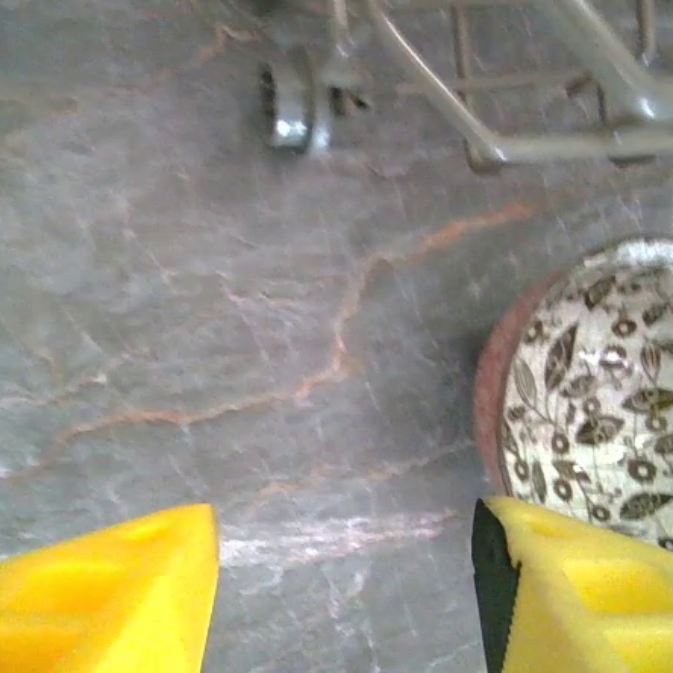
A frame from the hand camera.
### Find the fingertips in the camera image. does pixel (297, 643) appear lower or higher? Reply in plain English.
Pixel (297, 643) is lower in the camera image.

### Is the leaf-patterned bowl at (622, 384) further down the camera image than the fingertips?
No.

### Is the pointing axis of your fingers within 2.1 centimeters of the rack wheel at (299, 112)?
No

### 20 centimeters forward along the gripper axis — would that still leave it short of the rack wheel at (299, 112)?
No

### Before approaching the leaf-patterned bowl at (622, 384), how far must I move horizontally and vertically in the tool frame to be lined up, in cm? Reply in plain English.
Shift 11.4 centimeters right and 6.1 centimeters down.

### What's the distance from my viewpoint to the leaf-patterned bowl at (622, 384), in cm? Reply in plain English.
24.4 centimeters, roughly.

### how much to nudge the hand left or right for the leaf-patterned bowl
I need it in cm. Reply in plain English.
Something like 11.4 centimeters right.

